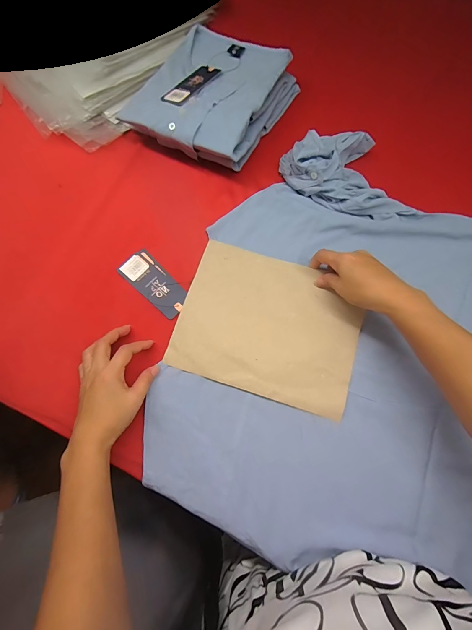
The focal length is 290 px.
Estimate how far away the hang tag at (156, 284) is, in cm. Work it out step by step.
Edges: (128, 258), (180, 310)
Real span ≈ 11.2 cm
Span in pixels = √((180 - 128)² + (310 - 258)²) = 74 px
Depth = focal length × real span / span in pixels = 290 × 11.2 / 74 = 43.9 cm
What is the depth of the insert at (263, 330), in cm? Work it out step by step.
Edges: (183, 302), (354, 360)
Real span ≈ 25.9 cm
Span in pixels = √((354 - 183)² + (360 - 302)²) = 181 px
Depth = focal length × real span / span in pixels = 290 × 25.9 / 181 = 41.5 cm
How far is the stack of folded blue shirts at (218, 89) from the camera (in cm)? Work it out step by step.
Edges: (282, 48), (195, 159)
Real span ≈ 25.2 cm
Span in pixels = √((282 - 195)² + (159 - 48)²) = 141 px
Depth = focal length × real span / span in pixels = 290 × 25.2 / 141 = 51.8 cm
